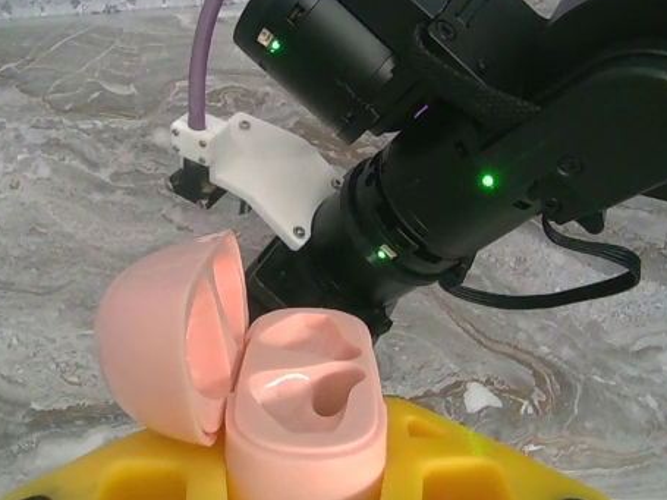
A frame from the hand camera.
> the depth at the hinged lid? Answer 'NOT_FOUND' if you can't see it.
approximately 6.9 cm
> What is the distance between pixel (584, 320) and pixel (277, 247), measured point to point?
approximately 22.9 cm
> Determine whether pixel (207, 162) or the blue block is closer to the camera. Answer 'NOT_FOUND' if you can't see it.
NOT_FOUND
